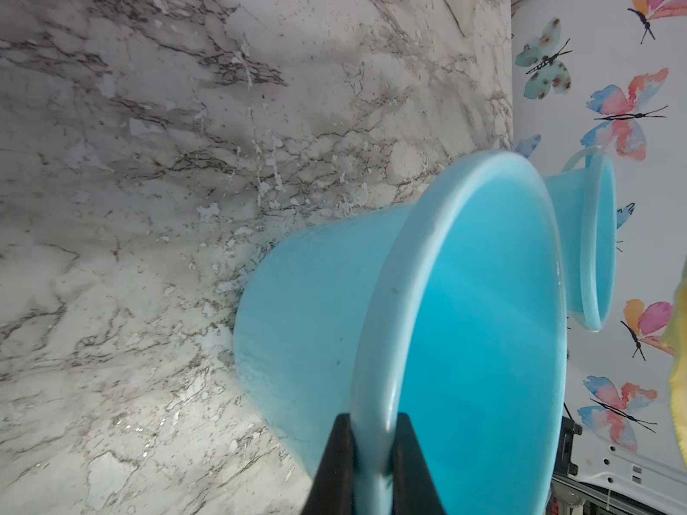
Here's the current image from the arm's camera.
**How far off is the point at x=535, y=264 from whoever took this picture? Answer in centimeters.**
Roughly 17.1 centimeters.

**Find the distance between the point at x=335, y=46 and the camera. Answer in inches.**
Its depth is about 11.2 inches.

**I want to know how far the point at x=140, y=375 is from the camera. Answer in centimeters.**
I'd estimate 19.1 centimeters.

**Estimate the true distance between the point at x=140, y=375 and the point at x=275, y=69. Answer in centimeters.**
The distance is about 23.3 centimeters.

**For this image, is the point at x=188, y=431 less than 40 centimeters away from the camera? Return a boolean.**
True

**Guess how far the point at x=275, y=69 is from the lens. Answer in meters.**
0.245 meters or so.

